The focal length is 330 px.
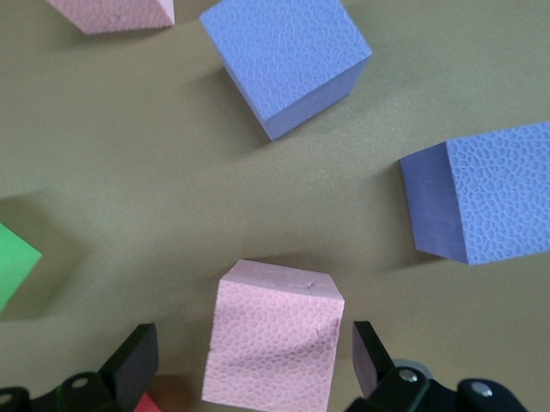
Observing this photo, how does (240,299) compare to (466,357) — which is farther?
(466,357)

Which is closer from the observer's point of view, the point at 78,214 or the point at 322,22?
the point at 322,22

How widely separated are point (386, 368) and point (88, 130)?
222 millimetres

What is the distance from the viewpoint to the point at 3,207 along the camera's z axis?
0.733 ft

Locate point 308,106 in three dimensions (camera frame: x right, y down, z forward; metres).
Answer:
(0.017, -0.055, 0.182)

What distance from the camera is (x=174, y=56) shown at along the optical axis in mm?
218

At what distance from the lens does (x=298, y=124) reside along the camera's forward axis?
8.26 inches

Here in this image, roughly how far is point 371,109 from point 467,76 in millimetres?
65

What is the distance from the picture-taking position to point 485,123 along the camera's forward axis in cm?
21.2

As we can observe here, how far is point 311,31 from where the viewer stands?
0.157 m

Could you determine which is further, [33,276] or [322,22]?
[33,276]

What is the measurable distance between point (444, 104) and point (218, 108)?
0.481 ft

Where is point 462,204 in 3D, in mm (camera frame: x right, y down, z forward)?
(88, -1, 156)

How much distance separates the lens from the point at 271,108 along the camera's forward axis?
15.9 centimetres

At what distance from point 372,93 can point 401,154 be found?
4.4 cm

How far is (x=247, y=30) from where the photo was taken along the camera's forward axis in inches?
6.22

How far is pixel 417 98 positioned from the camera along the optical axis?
0.701 ft

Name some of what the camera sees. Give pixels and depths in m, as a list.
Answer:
- pink foam cube [273, 335]: 0.157 m
